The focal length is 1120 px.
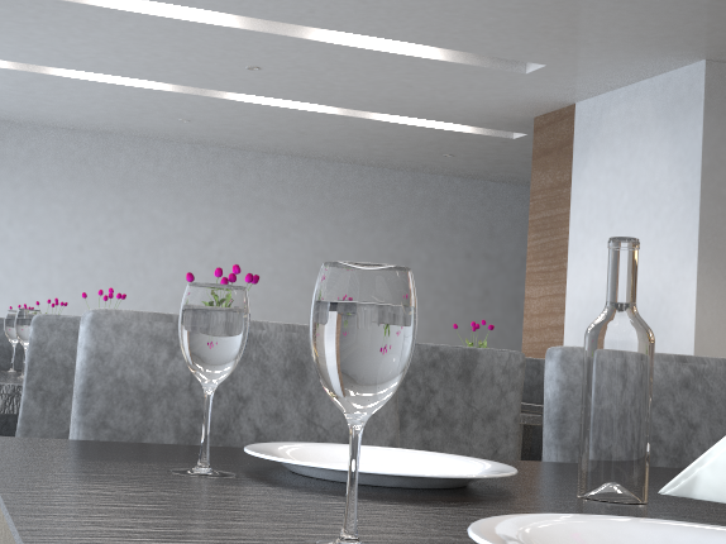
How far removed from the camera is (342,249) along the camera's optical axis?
34.1 ft

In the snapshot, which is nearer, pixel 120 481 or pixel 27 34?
pixel 120 481

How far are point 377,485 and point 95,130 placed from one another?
9.10 metres

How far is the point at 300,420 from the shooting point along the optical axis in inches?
48.9

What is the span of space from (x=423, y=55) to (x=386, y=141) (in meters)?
2.63

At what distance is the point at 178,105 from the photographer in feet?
27.2

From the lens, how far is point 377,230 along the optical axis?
10523mm

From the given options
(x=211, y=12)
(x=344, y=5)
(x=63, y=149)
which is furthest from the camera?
(x=63, y=149)

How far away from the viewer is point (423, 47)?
21.7ft

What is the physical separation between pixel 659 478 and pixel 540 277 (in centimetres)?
677

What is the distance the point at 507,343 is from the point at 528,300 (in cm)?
311

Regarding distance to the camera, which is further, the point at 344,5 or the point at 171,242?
the point at 171,242

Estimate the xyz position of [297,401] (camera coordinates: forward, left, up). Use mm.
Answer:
(1245, 73, -144)

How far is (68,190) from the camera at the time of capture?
9453 millimetres

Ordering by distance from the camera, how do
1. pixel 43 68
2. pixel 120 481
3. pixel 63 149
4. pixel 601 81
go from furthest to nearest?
pixel 63 149 > pixel 43 68 > pixel 601 81 > pixel 120 481

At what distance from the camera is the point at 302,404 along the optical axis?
4.09 ft

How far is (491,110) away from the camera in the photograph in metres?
7.92

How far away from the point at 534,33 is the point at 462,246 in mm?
4918

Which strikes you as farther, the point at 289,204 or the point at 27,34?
the point at 289,204

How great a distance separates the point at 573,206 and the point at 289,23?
2.45 m

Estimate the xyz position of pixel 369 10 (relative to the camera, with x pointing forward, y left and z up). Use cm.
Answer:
(577, -3, 135)

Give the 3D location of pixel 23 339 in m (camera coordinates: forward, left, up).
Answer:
(2.19, 0.68, -0.14)

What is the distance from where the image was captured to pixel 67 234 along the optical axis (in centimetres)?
943
